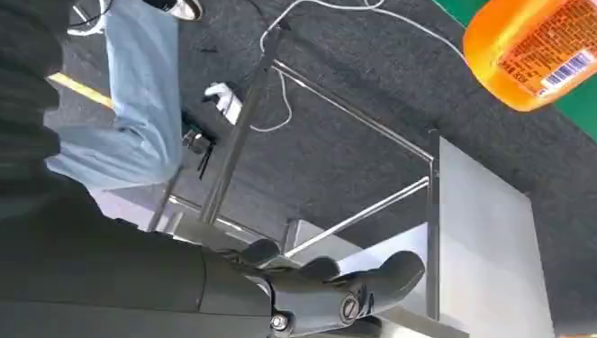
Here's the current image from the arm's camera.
1. distance from camera to the point at (x=147, y=26)? No need to be exact.
968 mm
2. Looking at this photo, what's the depth of the point at (x=153, y=8)? No need to be exact.
983 mm
3. Is the point at (x=180, y=54) nearer than 3000 mm to the camera or not?
yes
4. Where along the depth axis is the point at (x=169, y=3), counting from the camera? No need to be exact.
987 mm
5. The point at (x=119, y=43) to the point at (x=153, y=8), how far? No need to be exact.
127 mm
6. distance camera the point at (x=119, y=43)
No need to be exact.
939 mm
